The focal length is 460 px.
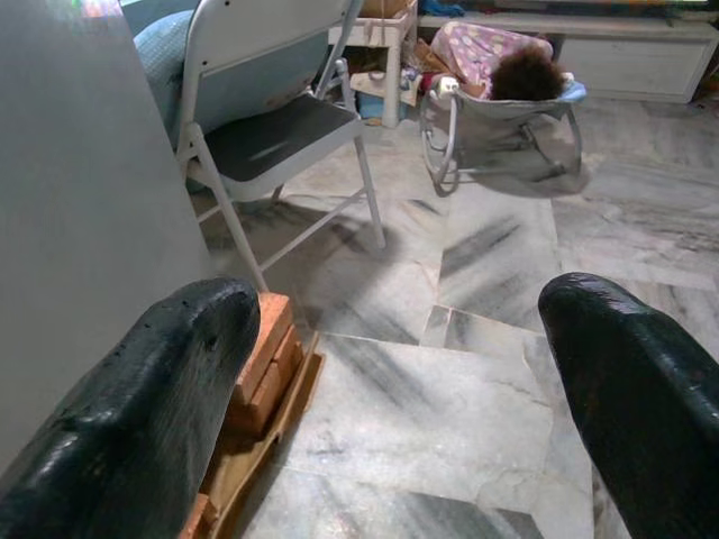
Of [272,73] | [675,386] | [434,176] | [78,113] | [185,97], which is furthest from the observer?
[434,176]

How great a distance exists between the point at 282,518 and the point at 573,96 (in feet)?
4.028

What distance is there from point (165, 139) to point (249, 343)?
1.821 feet

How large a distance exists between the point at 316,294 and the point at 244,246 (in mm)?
290

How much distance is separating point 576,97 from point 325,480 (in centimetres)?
114.5

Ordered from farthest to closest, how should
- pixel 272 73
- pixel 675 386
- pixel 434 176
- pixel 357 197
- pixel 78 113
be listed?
1. pixel 434 176
2. pixel 357 197
3. pixel 272 73
4. pixel 78 113
5. pixel 675 386

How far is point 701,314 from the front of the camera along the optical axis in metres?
1.060

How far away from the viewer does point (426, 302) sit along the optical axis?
1088 mm

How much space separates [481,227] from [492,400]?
1.800ft

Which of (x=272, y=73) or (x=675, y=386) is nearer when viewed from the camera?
(x=675, y=386)

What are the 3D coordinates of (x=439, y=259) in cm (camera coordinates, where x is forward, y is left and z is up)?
(119.7, -21.1, 0.9)

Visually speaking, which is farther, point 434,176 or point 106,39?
point 434,176

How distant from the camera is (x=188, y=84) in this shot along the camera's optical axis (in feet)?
2.226

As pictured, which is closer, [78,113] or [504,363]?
[78,113]

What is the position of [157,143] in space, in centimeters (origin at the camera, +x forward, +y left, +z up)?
(56.4, 25.1, 14.9)

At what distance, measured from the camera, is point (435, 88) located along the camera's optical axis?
1582 mm

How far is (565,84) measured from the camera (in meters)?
1.244

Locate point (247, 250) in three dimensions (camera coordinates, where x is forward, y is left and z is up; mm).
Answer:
(876, 215, 23)

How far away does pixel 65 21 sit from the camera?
419 millimetres

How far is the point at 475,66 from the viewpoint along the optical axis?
1.427 m

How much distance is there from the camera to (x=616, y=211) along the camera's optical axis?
1.354 m

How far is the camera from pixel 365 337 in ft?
3.323

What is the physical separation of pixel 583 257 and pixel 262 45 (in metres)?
0.949
